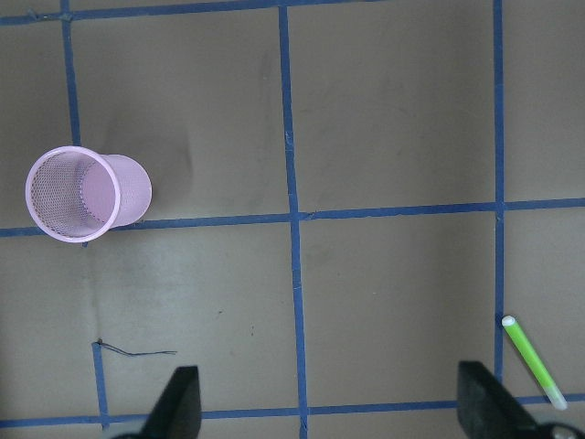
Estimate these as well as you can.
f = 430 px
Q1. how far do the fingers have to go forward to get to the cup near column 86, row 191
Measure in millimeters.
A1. 339 mm

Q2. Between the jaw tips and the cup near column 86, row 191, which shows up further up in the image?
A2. the cup near column 86, row 191

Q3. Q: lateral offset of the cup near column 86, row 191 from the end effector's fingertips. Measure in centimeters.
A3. 25.4 cm to the left

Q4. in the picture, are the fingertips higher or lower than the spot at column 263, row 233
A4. lower

